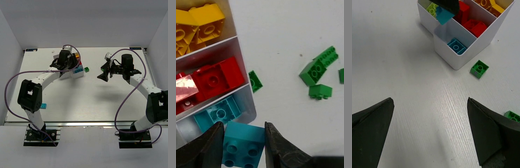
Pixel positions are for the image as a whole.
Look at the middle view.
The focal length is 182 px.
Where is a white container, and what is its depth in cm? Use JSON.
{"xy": [243, 99], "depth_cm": 24.5}
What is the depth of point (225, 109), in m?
0.25
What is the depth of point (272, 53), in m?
0.34
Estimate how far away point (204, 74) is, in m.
0.20
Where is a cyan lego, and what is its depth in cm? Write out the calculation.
Position in the image: (243, 146)
Edges: (239, 167), (247, 124)
Span in pixels = √((247 − 239)² + (167 − 124)²) = 44 px
Physical span ≈ 3.5 cm
Depth = focal length × physical span ÷ span in pixels = 182 × 3.5 ÷ 44 = 14.5 cm
